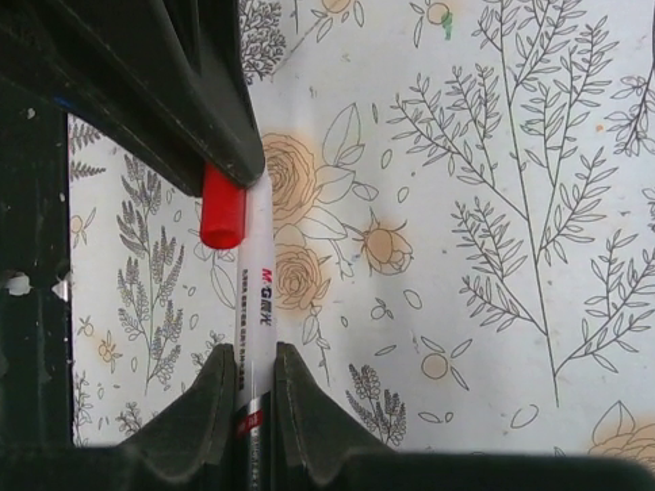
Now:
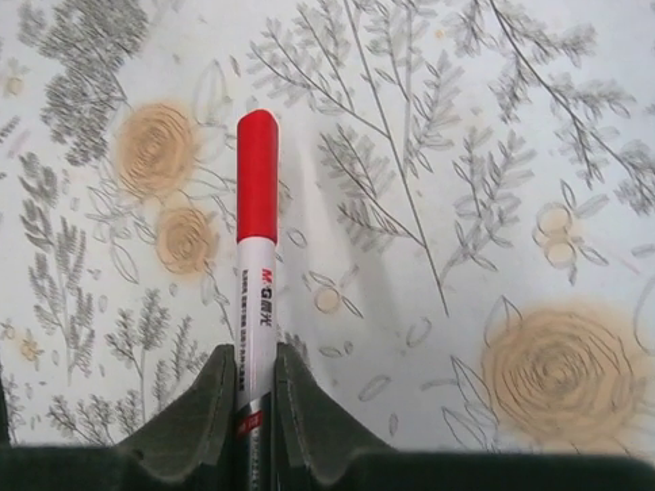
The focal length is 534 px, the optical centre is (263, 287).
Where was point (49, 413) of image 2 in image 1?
[119, 417]
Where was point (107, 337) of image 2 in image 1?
[194, 356]
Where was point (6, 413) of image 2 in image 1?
[72, 408]
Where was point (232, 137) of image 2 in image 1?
[359, 184]
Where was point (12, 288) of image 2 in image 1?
[97, 286]
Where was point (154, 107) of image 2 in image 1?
[281, 136]
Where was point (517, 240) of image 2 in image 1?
[644, 348]
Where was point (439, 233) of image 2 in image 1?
[563, 325]
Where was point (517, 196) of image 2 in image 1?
[652, 306]
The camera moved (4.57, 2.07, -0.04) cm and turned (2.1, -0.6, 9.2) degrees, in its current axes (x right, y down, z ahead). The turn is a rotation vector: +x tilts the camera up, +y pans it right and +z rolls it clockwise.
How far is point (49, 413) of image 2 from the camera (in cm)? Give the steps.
Match in image 1: (119, 417)
Lens distortion: small
Corrected for the turn = (119, 417) rotated by (-2.1, 0.6, -9.2) degrees = (148, 459)
Disparity in x = 148 − 49 = 99 px
Pixels from centre = 148 − 263 = -115 px
Depth = (focal length × move right − pixels from centre × move ahead) / disparity = (534 × 4.57 − (-115) × (-0.04)) / 99 = (2440.38 − 4.6) / 99 = 2435.78 / 99 = 24.6 cm
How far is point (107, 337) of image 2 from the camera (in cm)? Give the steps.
Match in image 1: (194, 356)
Lens distortion: small
Corrected for the turn = (194, 356) rotated by (-2.1, 0.6, -9.2) degrees = (213, 386)
Disparity in x = 213 − 107 = 106 px
Pixels from centre = 213 − 263 = -50 px
Depth = (focal length × move right − pixels from centre × move ahead) / disparity = (534 × 4.57 − (-50) × (-0.04)) / 106 = (2440.38 − 2) / 106 = 2438.38 / 106 = 23.0 cm
